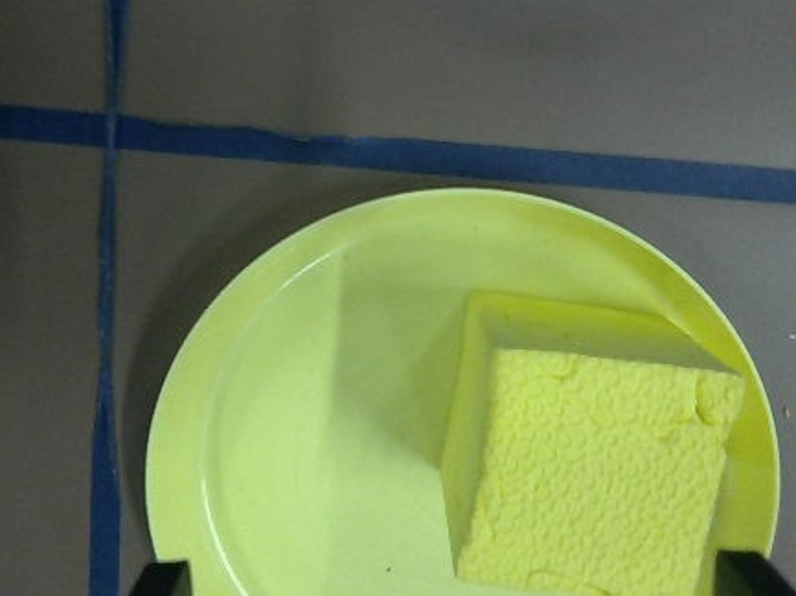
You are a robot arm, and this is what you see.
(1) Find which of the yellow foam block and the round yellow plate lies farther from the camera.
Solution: the round yellow plate
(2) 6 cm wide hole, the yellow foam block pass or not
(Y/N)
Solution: N
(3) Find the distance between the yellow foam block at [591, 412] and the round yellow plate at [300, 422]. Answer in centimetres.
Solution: 9.6 cm
